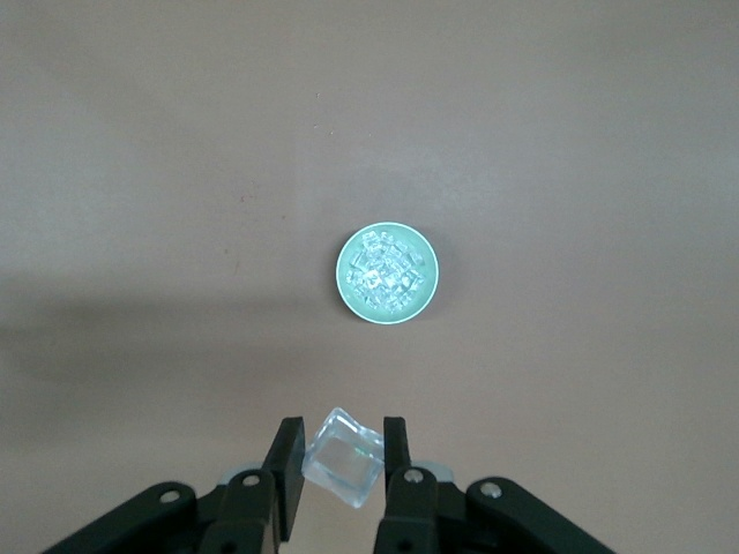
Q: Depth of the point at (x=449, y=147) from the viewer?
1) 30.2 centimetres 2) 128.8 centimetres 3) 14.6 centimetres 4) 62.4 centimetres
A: 4) 62.4 centimetres
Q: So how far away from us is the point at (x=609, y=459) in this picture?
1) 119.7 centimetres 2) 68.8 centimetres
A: 2) 68.8 centimetres
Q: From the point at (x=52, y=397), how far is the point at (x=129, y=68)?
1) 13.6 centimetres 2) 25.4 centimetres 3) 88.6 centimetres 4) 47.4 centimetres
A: 4) 47.4 centimetres
